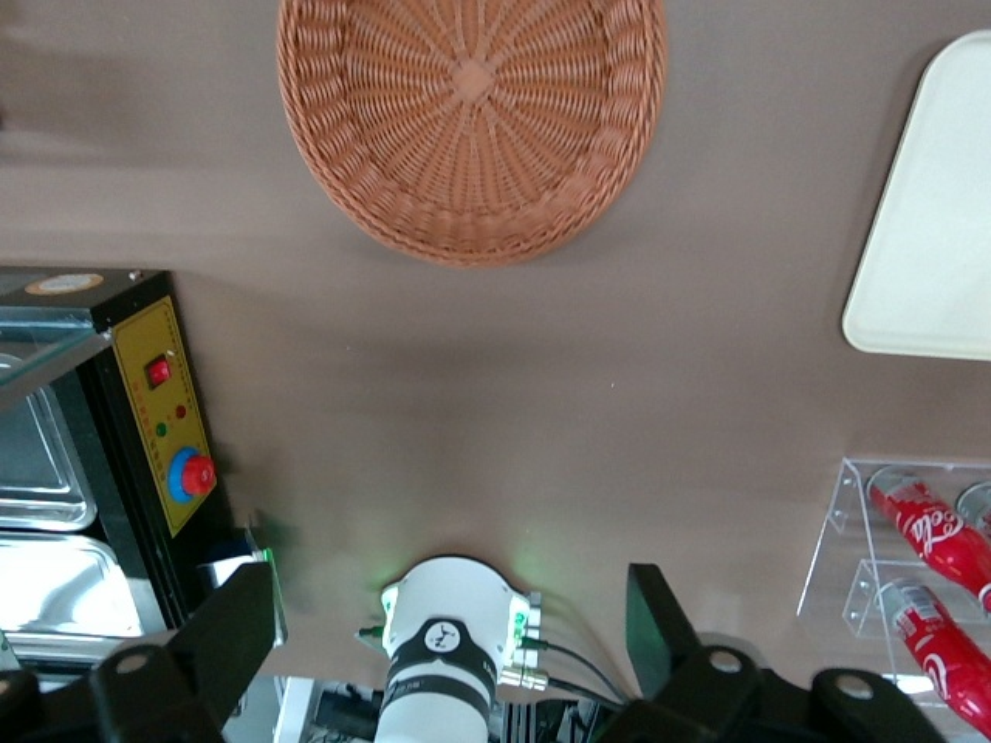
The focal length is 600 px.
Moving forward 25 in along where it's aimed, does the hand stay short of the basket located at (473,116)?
No
